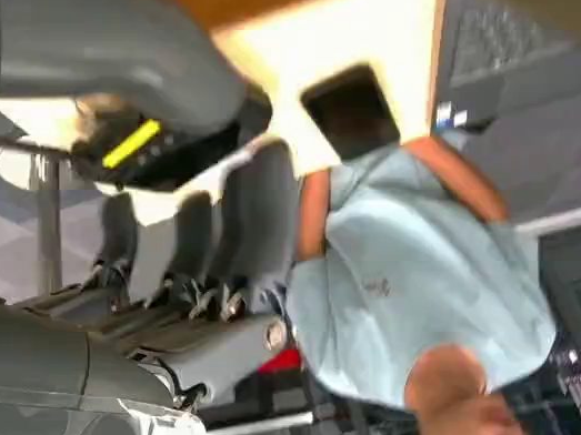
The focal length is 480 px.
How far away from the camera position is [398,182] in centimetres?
99.8

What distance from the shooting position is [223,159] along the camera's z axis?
1.812 feet

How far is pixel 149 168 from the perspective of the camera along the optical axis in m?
0.51

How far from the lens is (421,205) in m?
0.94

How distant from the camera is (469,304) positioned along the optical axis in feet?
2.82

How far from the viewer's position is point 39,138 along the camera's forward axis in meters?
0.49

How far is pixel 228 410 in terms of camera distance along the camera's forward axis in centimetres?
98.0

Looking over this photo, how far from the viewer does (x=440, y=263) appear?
35.22 inches

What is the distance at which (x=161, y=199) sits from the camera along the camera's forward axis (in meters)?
0.65
